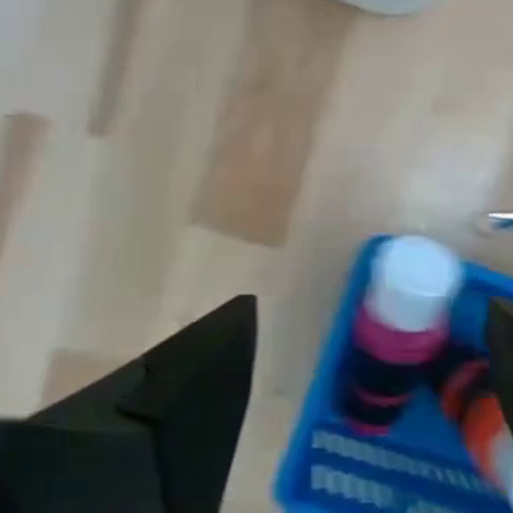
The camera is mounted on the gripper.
Q1. Suppose you drive the end effector forward by 4 centimetres. Would you still come up short of the blue rack at pixel (416,446)?
[a] No
[b] Yes
A1. [b]

Q2. Suppose you drive the end effector forward by 10 centimetres. Would you still come up short of the white-capped paint bottle at pixel (402,330)?
[a] No
[b] Yes
A2. [a]

Q3. Would lining up on the blue rack at pixel (416,446) mean heading right?
[a] Yes
[b] No
A3. [a]

Q4. In the wrist-mounted camera's picture, how far above or below the tool's aim does the blue rack at pixel (416,446) appear?
[a] up: 13.8 centimetres
[b] down: 13.8 centimetres
A4. [b]

Q5. To grab the white-capped paint bottle at pixel (402,330), do I steer left or right?
[a] left
[b] right
A5. [b]

